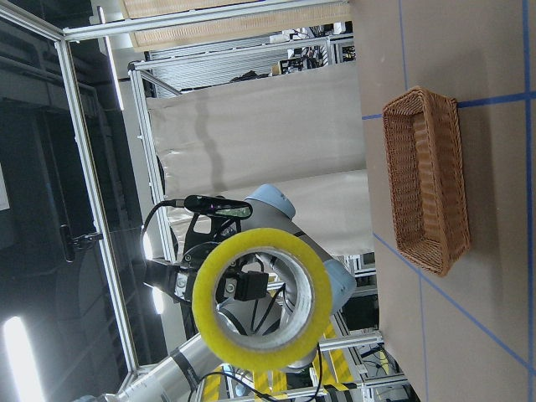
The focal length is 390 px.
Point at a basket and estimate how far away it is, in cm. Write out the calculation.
Location: (434, 130)
Edge pixels: (417, 87), (435, 273)
Apparent size = √((435 − 417)² + (273 − 87)²) = 187 px
True size ≈ 33.5 cm
Depth = focal length × true size ÷ apparent size = 390 × 33.5 ÷ 187 = 69.9 cm
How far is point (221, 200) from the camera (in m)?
0.476
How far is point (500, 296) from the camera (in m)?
0.625
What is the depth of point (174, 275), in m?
0.409
